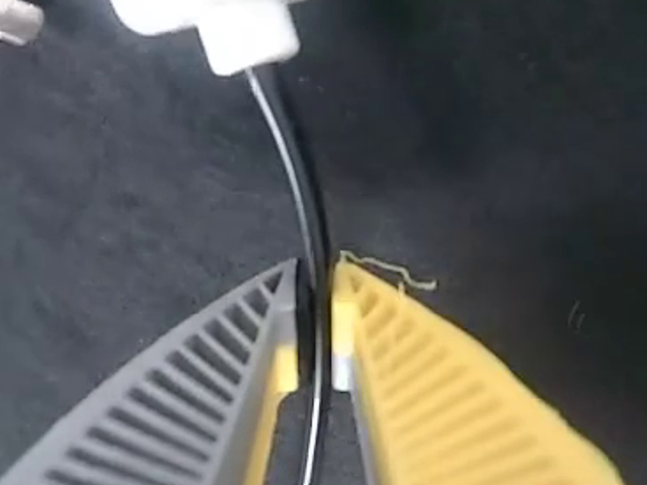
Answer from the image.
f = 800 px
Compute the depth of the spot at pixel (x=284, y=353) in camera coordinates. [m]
0.116 m
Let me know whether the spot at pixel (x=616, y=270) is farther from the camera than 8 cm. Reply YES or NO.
YES
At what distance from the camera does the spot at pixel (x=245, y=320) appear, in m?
0.115 m
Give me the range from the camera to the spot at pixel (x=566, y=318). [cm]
14.7 cm
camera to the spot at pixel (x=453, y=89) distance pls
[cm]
13.1 cm
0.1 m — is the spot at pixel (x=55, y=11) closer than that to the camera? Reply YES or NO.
NO
